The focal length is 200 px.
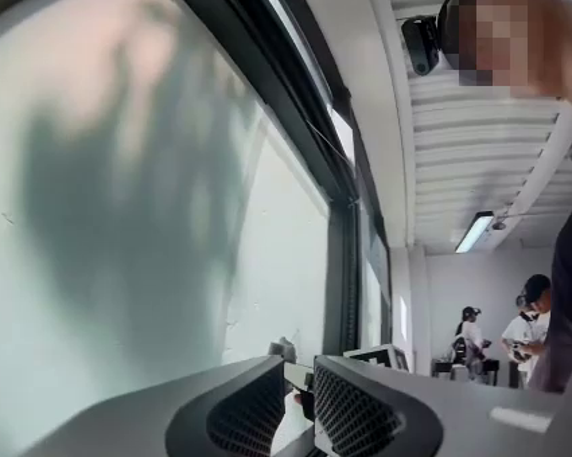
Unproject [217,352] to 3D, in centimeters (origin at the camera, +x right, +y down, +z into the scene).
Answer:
(-9.8, 17.1, 24.4)

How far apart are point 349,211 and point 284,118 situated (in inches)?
15.78

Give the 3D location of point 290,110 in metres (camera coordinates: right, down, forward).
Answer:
(0.007, -0.270, 0.440)

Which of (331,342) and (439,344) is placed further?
(439,344)

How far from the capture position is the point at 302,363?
1.384ft

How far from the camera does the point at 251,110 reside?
396 mm

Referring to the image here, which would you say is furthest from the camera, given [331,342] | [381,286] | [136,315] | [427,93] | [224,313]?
[381,286]

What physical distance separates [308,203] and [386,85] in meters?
1.189

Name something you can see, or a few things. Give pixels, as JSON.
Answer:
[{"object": "glass", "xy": [63, 249]}]

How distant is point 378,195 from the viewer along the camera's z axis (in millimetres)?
2174

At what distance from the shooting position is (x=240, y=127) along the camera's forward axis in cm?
36.3

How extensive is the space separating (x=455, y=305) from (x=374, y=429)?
420.6 cm

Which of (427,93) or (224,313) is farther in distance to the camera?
(427,93)

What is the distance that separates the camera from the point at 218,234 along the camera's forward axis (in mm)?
288

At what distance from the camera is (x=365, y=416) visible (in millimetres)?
57

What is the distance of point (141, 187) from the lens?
0.655 ft

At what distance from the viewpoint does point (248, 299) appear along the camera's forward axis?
1.045ft

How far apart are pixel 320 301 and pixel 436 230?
3300 millimetres
